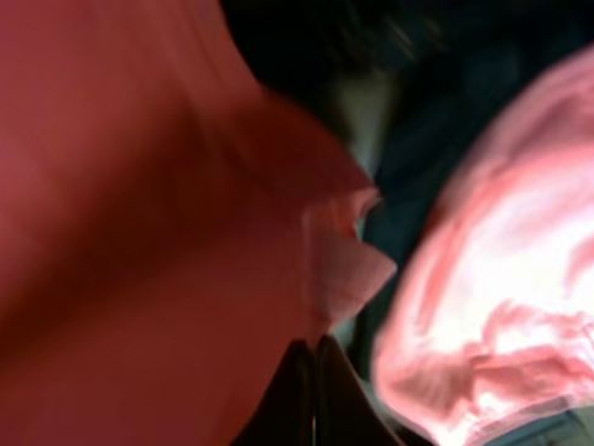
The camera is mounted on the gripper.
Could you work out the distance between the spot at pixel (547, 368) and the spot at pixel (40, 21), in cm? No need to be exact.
Measured point to point, the spot at pixel (547, 368) and the spot at pixel (40, 21) are 36 cm apart.
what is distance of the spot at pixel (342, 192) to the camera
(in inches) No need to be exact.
The spot at pixel (342, 192) lies at roughly 9 in from the camera.
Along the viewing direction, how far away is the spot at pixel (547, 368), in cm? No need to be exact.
The range from the camera to the spot at pixel (547, 368) is 28 cm.
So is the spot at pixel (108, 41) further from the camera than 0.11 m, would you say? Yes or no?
Yes.
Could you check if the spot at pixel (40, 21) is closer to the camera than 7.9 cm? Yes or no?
No.
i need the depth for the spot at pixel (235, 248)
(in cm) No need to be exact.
From the viewpoint of this photo, the spot at pixel (235, 248) is 23 cm away.
